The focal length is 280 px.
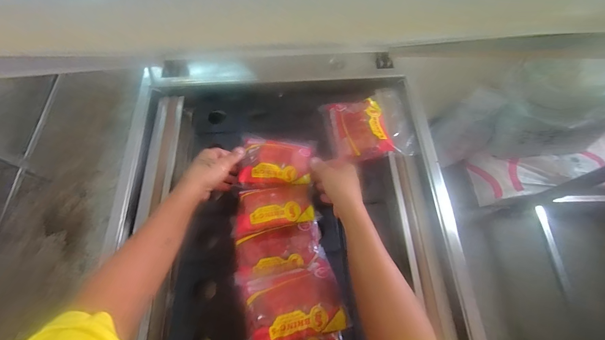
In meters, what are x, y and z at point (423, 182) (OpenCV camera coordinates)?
(0.215, 0.023, 0.490)

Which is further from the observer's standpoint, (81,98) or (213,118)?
(81,98)

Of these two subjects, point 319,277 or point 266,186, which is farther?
point 266,186

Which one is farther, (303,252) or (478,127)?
(478,127)

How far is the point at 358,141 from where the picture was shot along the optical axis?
50.6 cm

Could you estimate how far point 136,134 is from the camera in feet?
1.707

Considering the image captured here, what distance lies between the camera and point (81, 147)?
1453 millimetres

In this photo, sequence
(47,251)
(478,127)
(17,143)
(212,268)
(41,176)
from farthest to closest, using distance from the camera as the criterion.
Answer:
(17,143)
(41,176)
(47,251)
(478,127)
(212,268)

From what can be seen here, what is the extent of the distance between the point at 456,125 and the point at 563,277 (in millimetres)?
712

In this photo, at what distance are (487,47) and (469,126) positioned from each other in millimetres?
311

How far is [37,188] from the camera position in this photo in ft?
4.515

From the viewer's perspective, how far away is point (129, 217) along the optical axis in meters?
0.468

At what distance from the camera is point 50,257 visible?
1.245 m

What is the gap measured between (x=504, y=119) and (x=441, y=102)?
0.769ft

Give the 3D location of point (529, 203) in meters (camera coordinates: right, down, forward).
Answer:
(0.944, 0.140, 1.154)

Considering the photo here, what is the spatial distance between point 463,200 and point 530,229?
0.274 m

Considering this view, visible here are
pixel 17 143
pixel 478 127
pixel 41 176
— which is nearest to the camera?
pixel 478 127

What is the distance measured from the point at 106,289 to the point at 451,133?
4.206ft

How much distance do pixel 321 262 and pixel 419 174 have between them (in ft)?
0.777

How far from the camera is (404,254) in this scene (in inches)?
18.00

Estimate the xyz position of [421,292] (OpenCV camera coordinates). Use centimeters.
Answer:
(18.6, 19.3, 43.6)

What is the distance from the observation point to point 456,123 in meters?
1.175

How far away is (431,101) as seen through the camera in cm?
118.3
